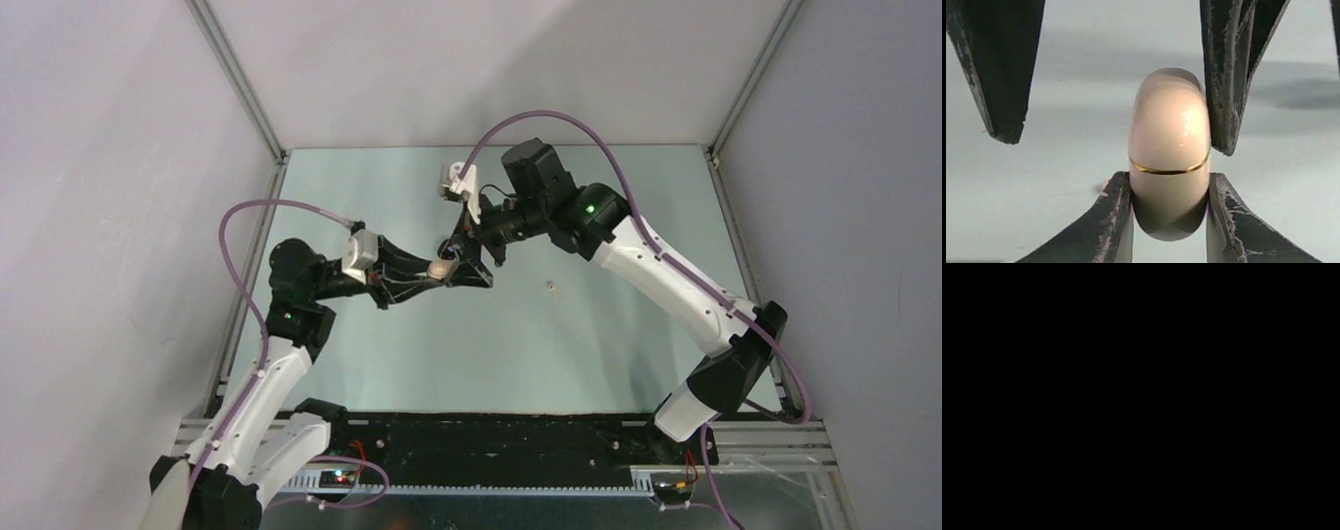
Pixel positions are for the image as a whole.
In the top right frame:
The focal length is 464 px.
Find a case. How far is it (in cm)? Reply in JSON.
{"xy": [1171, 148], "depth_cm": 12.0}
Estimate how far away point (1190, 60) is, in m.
0.680
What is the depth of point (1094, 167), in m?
0.551
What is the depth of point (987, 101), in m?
0.161
